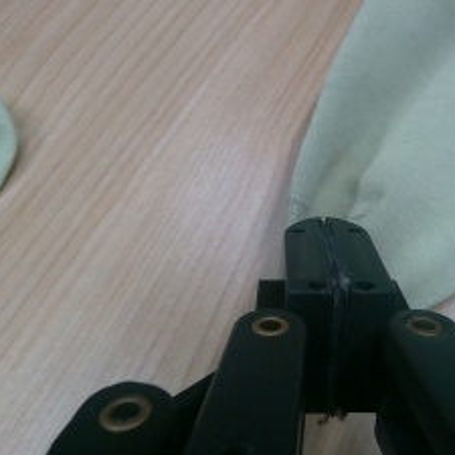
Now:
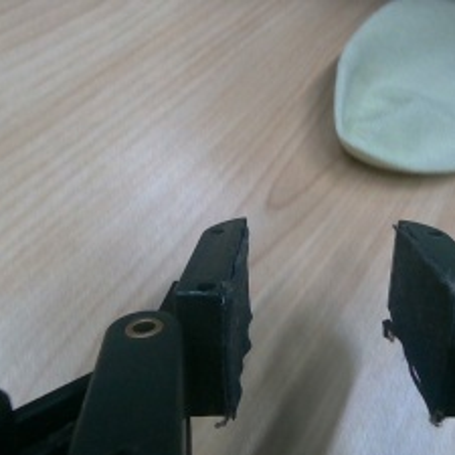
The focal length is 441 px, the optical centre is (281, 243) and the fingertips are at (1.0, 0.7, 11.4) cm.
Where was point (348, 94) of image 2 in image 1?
[311, 202]
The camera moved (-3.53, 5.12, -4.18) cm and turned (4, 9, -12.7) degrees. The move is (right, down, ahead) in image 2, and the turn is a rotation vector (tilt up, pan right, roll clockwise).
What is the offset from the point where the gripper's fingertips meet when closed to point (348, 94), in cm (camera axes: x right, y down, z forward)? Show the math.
Same point in image 1: (311, 202)
Lens distortion: small
Without the rotation = (311, 202) rotated by (-4, -9, 12.7) degrees = (247, 233)
Disparity in y = 233 − 94 = 139 px
Pixels from centre = 233 − 243 = -10 px
Depth = (focal length × move down − pixels from centre × move ahead) ÷ disparity = (441 × 5.12 − (-10) × (-4.18)) ÷ 139 = (2257.92 − 41.8) ÷ 139 = 2216.12 ÷ 139 = 15.9 cm
Right of the camera = (x − centre x) × depth ÷ focal length = (348 − 281) × 15.9 ÷ 441 = 2.4 cm
Down from the camera = (y − centre y) × depth ÷ focal length = (94 − 243) × 15.9 ÷ 441 = -5.4 cm
Offset = (right, down, depth) − fingertips = (2.4, -5.4, 15.9) − (1.0, 0.7, 11.4) = (1.4, -6.1, 4.5) cm
Between the fingers? no
